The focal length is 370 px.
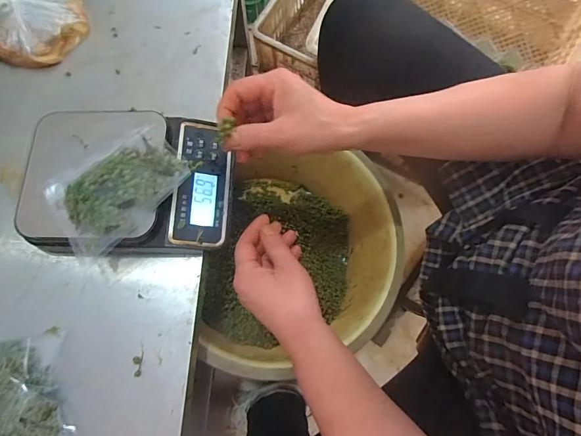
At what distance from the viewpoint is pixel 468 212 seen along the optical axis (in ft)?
1.450

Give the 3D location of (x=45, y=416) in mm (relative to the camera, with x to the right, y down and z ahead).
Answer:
(-235, 191, 356)

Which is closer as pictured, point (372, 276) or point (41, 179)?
point (41, 179)

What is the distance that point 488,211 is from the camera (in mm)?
428

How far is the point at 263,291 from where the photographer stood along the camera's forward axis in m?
0.338

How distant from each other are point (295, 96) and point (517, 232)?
249mm

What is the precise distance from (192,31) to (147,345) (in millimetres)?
404

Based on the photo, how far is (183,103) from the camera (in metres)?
0.476

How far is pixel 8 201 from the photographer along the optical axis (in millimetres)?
447

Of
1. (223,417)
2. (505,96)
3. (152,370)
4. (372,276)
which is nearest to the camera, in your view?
(505,96)

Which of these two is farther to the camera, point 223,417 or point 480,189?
point 223,417

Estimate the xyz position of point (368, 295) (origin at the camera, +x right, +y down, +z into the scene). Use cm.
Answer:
(11.6, 11.5, 55.3)

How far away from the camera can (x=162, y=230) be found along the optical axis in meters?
0.386

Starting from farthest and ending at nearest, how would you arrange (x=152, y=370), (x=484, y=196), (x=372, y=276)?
(x=372, y=276), (x=484, y=196), (x=152, y=370)

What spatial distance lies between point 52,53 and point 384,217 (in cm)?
51.3

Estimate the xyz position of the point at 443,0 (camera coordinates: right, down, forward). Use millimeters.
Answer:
(339, -481, 819)

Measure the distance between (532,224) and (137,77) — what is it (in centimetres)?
48.9

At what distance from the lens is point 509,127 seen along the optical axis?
0.338 m

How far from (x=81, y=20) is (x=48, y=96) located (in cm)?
11.3

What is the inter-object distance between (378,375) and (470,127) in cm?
61.5

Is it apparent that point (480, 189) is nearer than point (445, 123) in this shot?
No

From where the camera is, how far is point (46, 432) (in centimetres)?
35.3

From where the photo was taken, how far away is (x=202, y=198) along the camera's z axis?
411 millimetres
